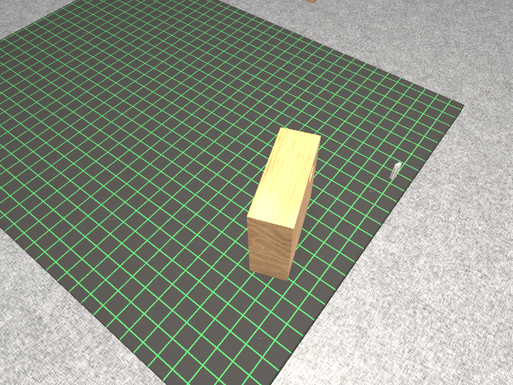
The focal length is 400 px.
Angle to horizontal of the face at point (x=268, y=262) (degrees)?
90°
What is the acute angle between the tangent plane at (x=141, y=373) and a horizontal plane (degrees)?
0°
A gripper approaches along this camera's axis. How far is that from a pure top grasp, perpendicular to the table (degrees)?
36°
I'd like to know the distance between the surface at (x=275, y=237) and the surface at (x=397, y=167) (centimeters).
39.6 centimeters
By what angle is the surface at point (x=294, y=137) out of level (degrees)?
0°
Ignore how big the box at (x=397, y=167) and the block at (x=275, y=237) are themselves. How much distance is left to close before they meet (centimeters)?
20.0 centimeters
